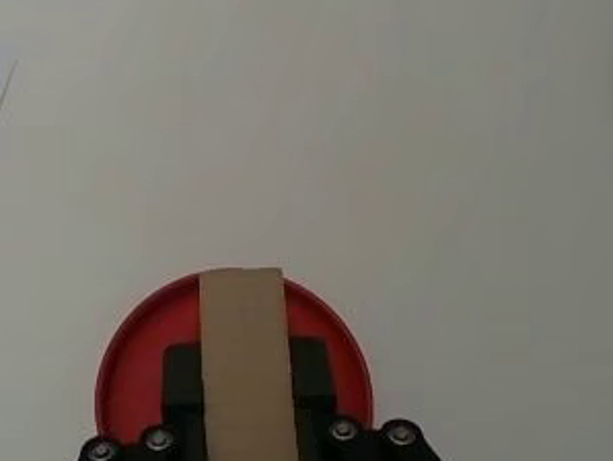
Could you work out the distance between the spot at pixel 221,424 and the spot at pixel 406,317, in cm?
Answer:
About 7.2 cm
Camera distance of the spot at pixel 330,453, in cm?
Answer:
About 15.5 cm
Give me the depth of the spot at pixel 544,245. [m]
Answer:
About 0.227 m
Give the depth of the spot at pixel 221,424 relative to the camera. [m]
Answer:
About 0.157 m
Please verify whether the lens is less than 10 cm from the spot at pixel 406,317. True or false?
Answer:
False
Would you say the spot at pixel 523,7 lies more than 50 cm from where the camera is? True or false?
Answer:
False
